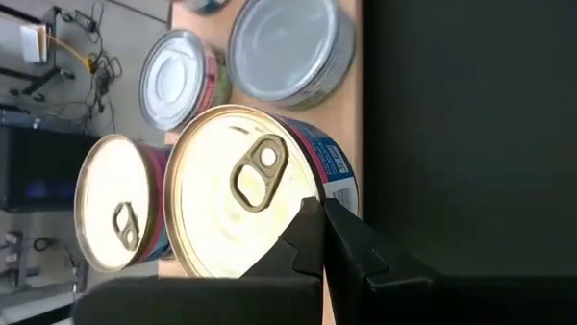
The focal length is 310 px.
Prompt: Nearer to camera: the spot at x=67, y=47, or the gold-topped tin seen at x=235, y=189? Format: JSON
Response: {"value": "gold-topped tin seen at x=235, y=189"}

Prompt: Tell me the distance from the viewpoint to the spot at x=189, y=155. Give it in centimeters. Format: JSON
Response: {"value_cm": 14.5}

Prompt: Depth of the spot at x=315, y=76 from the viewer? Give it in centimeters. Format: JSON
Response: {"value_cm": 18.6}

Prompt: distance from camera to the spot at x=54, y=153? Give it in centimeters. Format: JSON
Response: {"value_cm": 185.3}

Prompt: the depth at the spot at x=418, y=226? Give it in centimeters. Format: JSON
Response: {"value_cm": 21.8}

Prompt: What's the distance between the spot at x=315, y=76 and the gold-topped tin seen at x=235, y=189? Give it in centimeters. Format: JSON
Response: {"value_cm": 9.3}

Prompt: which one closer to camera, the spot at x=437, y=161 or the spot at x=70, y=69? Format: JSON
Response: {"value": "spot at x=437, y=161"}

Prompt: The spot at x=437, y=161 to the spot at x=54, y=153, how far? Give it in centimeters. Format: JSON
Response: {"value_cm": 221.9}

